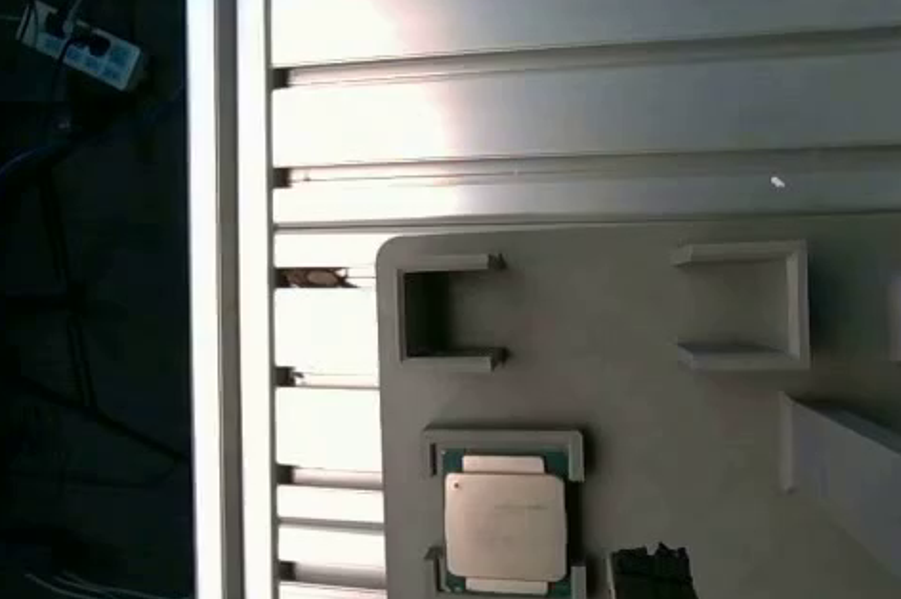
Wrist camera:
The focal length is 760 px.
Is the small square silver-topped cpu near (506, 523) too wide to fit between gripper fingers that open to 0.92 inches? Reply YES or NO.
YES

If the grey fixture plate near (586, 308) marks the destination, how far should the small square silver-topped cpu near (506, 523) travel left/right, up/down and forward/back as the camera sees it? Answer in inches. Use signs: + is right and down and forward.
1.1, -3.0, 0.2

